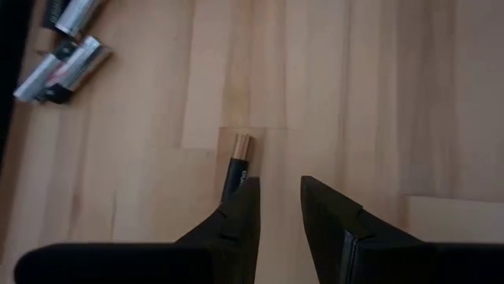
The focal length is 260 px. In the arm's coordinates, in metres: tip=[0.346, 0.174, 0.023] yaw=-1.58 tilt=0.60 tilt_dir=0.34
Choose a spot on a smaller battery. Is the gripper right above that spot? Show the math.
Smaller battery: pixel (27, 93)
Spot straight below the gripper: (283, 190)
Gap right in the picture ≈ -0.161 m
Gap up in the picture ≈ 0.062 m
Picture right, in the arm's axes = (cos(yaw), sin(yaw)) = (cos(-1.58), sin(-1.58)) = (-0.009, -1.000)
Picture up, in the arm's axes = (-sin(yaw), cos(yaw)) = (1.000, -0.009)
Move = gap right × picture right + gap up × picture up = -0.161 × (-0.009, -1.000) + 0.062 × (1.000, -0.009) = (0.063, 0.160) m
New position = tip + move = (0.346, 0.174) + (0.063, 0.160) = (0.409, 0.334) m
Length of the move = √(0.063² + 0.160²) = 0.172 m
Lined up (within 0.02 m)? 0.172 ≥ 0.02, so no
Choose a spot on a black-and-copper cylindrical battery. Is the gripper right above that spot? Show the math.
Black-and-copper cylindrical battery: pixel (239, 162)
Spot straight below the gripper: (283, 190)
Gap right in the picture ≈ -0.021 m
Gap up in the picture ≈ 0.015 m
Picture right, in the arm's axes = (cos(yaw), sin(yaw)) = (cos(-1.58), sin(-1.58)) = (-0.009, -1.000)
Picture up, in the arm's axes = (-sin(yaw), cos(yaw)) = (1.000, -0.009)
Move = gap right × picture right + gap up × picture up = -0.021 × (-0.009, -1.000) + 0.015 × (1.000, -0.009) = (0.015, 0.021) m
New position = tip + move = (0.346, 0.174) + (0.015, 0.021) = (0.361, 0.195) m
Length of the move = √(0.015² + 0.021²) = 0.026 m
Lined up (within 0.02 m)? 0.026 ≥ 0.02, so no
